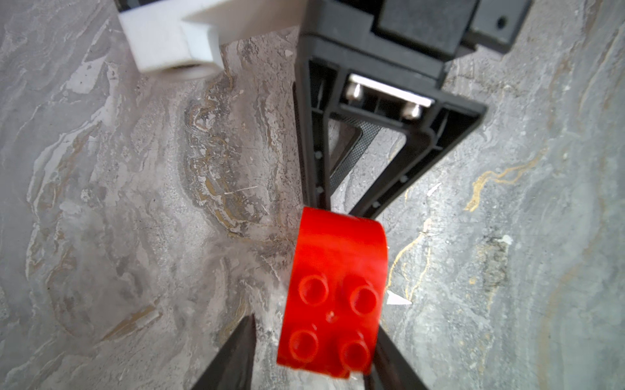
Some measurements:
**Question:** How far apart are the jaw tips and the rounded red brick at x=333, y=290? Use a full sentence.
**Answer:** The rounded red brick at x=333, y=290 sits 34mm from the gripper's fingertips.

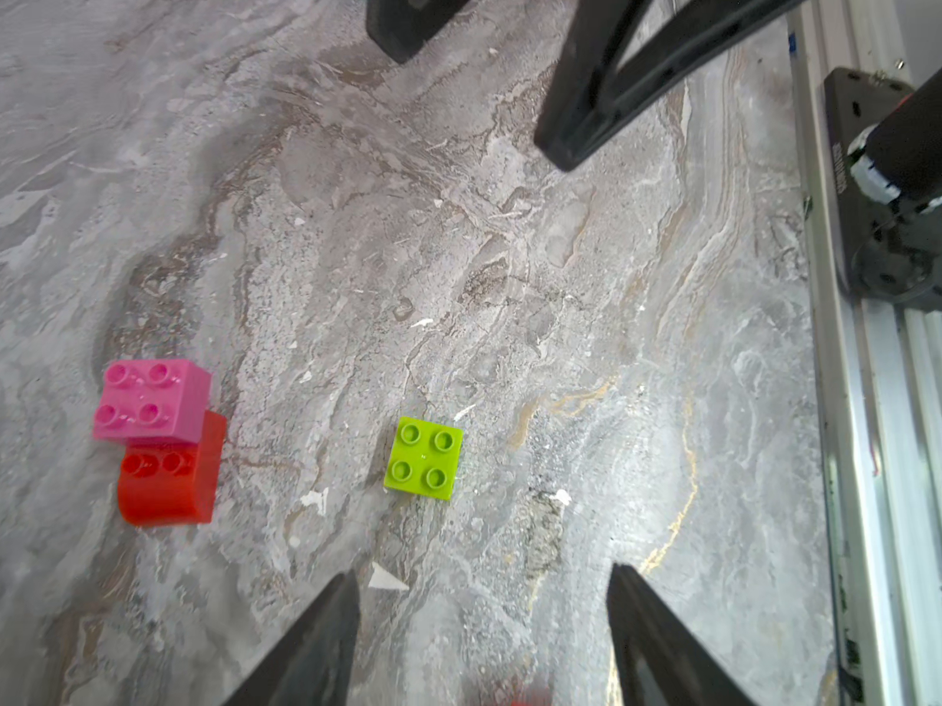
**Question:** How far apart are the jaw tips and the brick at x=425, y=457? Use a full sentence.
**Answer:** The brick at x=425, y=457 sits 102mm from the gripper's fingertips.

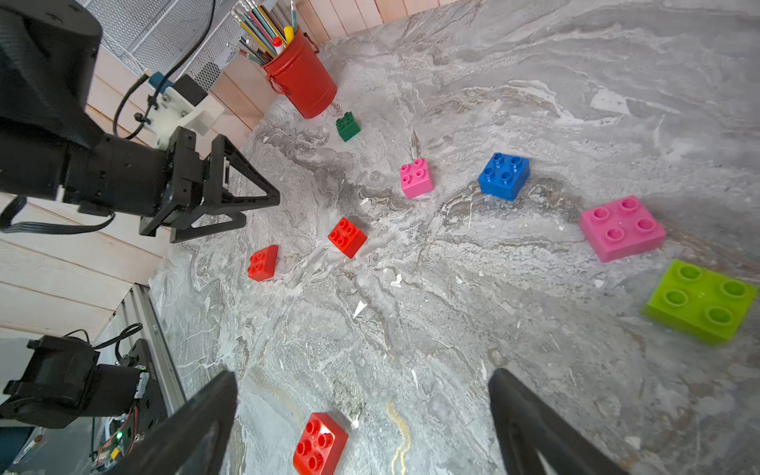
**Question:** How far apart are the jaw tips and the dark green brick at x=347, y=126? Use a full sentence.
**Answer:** The dark green brick at x=347, y=126 sits 392mm from the gripper's fingertips.

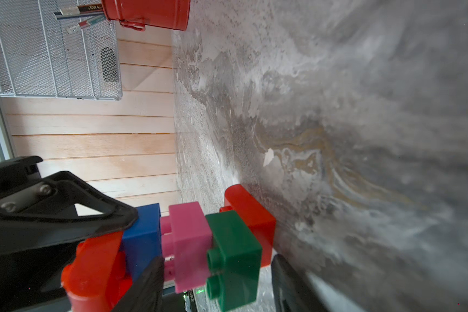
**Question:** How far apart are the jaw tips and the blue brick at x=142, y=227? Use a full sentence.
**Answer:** The blue brick at x=142, y=227 sits 48mm from the gripper's fingertips.

